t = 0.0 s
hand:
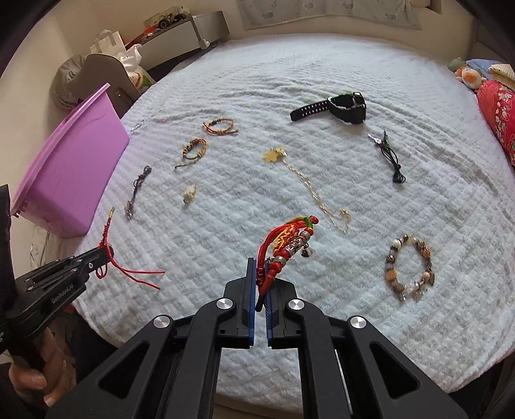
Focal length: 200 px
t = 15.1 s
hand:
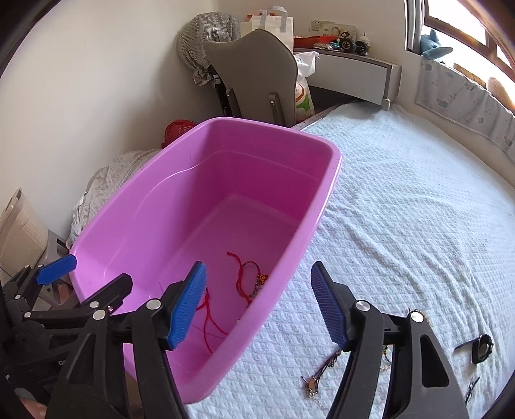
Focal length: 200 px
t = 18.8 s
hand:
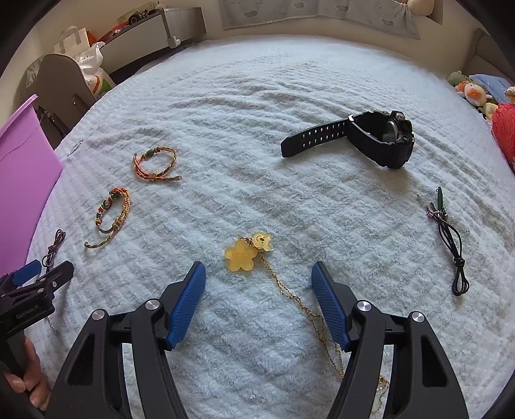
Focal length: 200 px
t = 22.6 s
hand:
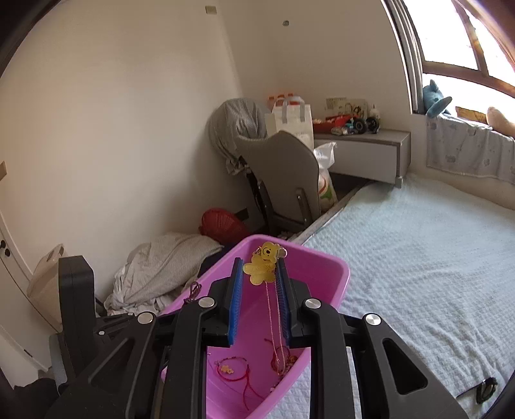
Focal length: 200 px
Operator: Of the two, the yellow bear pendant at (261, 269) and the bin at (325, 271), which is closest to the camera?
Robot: yellow bear pendant
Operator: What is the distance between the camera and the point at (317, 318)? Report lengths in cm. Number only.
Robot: 6.8
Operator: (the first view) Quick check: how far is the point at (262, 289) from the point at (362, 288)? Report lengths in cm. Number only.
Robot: 12.6
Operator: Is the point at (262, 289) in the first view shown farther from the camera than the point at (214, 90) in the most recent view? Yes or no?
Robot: No
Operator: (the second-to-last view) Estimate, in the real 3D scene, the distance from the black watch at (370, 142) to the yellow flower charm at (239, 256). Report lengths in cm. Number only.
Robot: 14.8
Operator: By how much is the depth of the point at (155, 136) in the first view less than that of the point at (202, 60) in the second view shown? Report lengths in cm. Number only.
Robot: 36.0
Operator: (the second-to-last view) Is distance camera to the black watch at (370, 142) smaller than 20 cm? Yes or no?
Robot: Yes
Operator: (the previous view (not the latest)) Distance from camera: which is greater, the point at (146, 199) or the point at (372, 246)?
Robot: point at (146, 199)
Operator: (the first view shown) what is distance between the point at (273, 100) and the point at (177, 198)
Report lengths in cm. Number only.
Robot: 27.3
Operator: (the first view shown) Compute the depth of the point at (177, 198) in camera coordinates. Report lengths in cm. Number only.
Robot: 27.5
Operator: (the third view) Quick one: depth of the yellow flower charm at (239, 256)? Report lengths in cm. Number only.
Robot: 12.4
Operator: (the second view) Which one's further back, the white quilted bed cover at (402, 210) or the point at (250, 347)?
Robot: white quilted bed cover at (402, 210)
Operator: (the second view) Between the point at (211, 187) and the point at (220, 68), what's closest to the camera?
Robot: point at (211, 187)
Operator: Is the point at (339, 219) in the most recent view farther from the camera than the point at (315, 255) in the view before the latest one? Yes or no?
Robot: Yes
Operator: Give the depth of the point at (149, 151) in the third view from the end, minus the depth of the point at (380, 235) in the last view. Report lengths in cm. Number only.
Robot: 20.2
